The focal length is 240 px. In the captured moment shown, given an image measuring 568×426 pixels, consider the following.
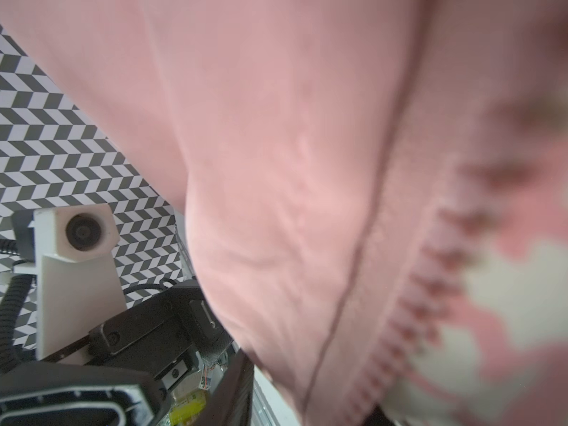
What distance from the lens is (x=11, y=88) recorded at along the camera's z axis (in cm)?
39.8

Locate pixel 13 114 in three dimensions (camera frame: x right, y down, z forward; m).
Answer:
(-0.468, -0.158, 0.407)

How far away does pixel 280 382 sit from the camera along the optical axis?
77mm

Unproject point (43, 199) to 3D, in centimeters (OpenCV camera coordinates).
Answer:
(-46.8, -2.3, 45.4)

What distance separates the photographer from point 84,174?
1.583 feet

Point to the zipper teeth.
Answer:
(412,313)

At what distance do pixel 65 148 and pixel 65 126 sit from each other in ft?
0.13

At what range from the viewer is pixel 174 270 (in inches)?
25.85

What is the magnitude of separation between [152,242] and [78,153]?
239mm

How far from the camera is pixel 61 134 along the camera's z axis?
0.45 metres

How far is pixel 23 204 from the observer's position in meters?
0.44

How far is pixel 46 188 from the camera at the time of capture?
0.45 m

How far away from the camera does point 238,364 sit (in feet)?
0.26
